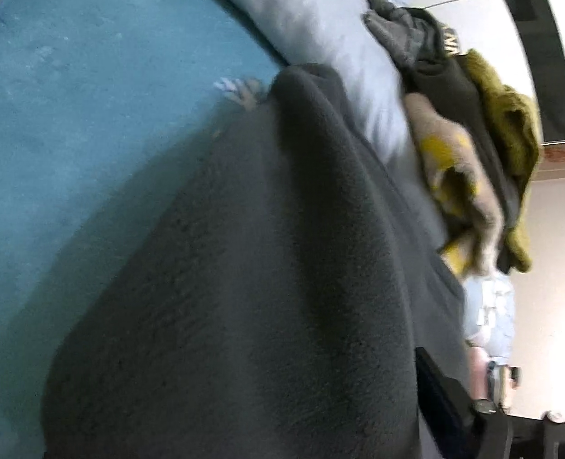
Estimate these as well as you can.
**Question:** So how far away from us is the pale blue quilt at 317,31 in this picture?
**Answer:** Around 15.8cm.

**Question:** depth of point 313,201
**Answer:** Estimated at 11.1cm.

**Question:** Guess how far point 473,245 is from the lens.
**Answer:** Looks like 29.7cm.

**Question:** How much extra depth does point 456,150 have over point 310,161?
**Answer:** Depth difference is 8.5cm.

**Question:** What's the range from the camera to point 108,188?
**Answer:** About 9.6cm from the camera.

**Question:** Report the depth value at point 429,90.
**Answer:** Maybe 24.5cm.

